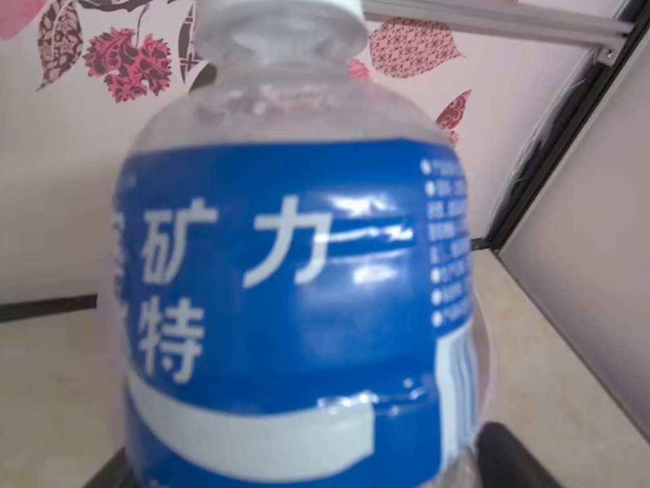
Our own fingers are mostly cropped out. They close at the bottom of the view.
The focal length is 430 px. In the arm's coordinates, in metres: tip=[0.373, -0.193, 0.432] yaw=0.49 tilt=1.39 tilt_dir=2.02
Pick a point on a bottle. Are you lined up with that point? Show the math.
Bottle: pixel (295, 266)
Spot straight below the gripper: (313, 455)
Gap right in the picture ≈ -0.015 m
Gap up in the picture ≈ 0.001 m
Picture right, in the arm's axes = (cos(yaw), sin(yaw)) = (cos(0.49), sin(0.49)) = (0.882, 0.471)
Picture up, in the arm's axes = (-sin(yaw), cos(yaw)) = (-0.471, 0.882)
Move = gap right · picture right + gap up · picture up = -0.015 · (0.882, 0.471) + 0.001 · (-0.471, 0.882) = (-0.014, -0.006) m
Target = tip + move = (0.373, -0.193) + (-0.014, -0.006) = (0.359, -0.199) m
Distance to move = √((-0.014)² + (-0.006)²) = 0.015 m
Lined up (within 0.02 m)? 0.015 < 0.02, so yes
